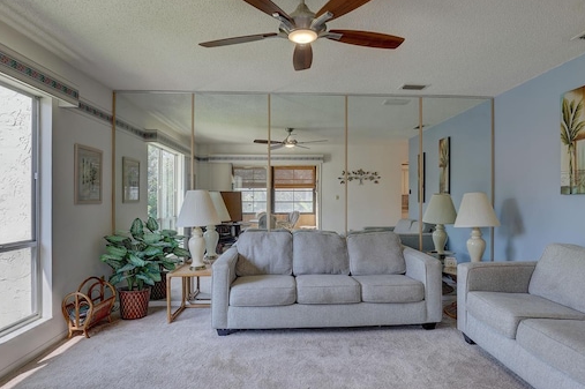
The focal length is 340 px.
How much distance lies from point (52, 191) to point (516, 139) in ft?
14.9

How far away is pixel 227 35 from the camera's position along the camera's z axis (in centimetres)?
257

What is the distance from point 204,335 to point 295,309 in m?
0.82

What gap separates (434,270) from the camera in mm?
3025

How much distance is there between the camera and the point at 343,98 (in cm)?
411

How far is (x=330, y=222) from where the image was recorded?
5.60 meters

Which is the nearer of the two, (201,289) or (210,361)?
(210,361)

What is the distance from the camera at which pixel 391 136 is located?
18.7 ft

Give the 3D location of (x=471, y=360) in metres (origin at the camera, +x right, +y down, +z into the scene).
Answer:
(1.32, 1.23, 2.47)

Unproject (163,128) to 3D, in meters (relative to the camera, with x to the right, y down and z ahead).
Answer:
(-1.75, -0.89, 4.69)

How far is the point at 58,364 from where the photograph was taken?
2498 millimetres

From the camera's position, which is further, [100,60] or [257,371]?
[100,60]

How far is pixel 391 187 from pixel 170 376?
485cm

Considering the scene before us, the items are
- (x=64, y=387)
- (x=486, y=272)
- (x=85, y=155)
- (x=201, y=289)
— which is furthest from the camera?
(x=201, y=289)

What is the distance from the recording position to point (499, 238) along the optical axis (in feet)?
13.1

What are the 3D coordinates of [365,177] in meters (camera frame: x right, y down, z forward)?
(1.38, -0.32, 6.38)

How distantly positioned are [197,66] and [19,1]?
1326 millimetres

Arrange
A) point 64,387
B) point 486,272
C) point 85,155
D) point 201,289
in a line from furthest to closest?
point 201,289 → point 85,155 → point 486,272 → point 64,387

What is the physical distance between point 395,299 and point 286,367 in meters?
1.14

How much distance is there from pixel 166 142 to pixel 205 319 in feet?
8.20

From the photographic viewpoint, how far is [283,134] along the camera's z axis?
525 centimetres

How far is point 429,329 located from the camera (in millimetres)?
3050

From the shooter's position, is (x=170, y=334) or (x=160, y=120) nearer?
(x=170, y=334)
